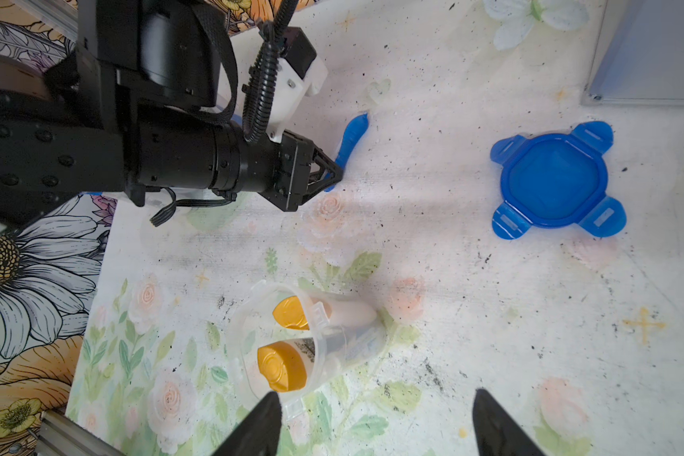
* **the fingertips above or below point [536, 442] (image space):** above
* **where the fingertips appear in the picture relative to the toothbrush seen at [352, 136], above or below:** below
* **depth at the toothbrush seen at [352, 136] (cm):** 35.6
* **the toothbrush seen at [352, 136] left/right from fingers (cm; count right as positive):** -3.2
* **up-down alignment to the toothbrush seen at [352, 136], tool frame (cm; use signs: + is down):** -5.4
